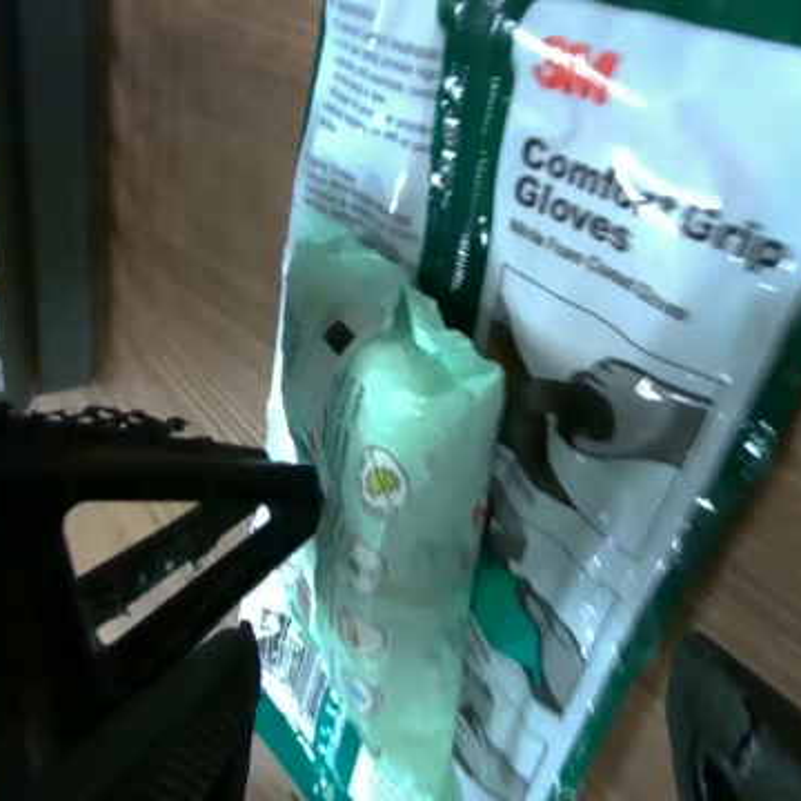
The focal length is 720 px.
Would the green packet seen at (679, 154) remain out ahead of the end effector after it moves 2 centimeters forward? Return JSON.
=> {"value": true}
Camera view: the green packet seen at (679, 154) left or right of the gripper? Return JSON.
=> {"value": "right"}
